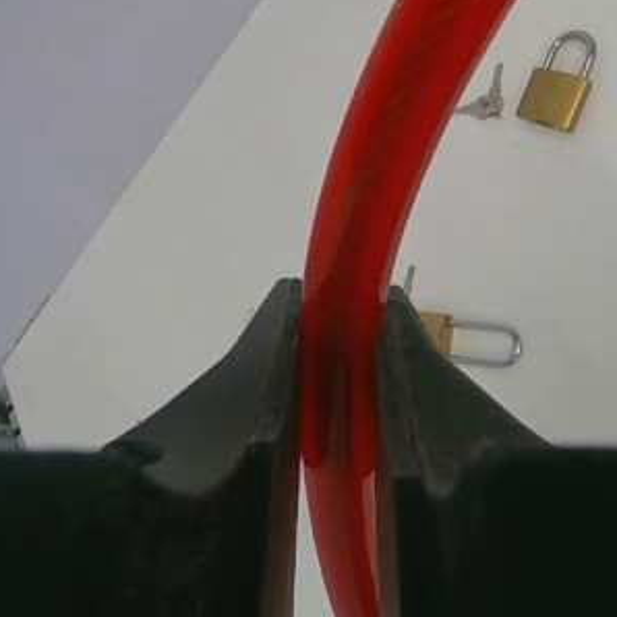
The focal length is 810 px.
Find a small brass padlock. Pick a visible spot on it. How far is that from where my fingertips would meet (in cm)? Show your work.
Where the fingertips would meet: pixel (338, 299), depth: about 14.9 cm
Small brass padlock: pixel (553, 98), depth: about 45.9 cm
Ahead = object depth - fingertip depth = 45.9 - 14.9 = 31.0 cm
Right of the fingertips: about 11.5 cm
Down from the fingertips: about -7.6 cm
Straight-line distance = sqrt(ahead^2 + right^2 + down^2) = sqrt(31.0^2 + 11.5^2 + (-7.6)^2) = 33.9 cm
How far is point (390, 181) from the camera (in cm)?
10.2
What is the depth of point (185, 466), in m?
0.068
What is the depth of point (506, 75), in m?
0.497
